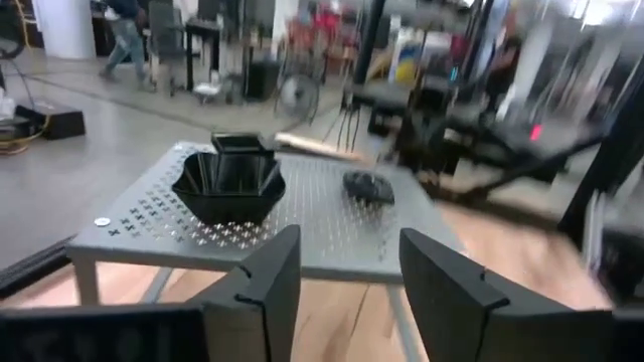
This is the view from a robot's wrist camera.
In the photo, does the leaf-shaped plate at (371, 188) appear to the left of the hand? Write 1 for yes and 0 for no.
0
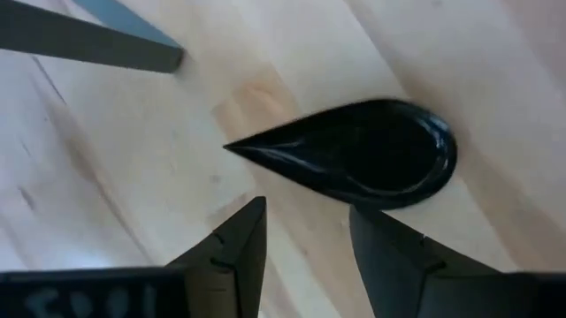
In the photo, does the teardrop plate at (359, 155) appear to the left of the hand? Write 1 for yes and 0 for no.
0
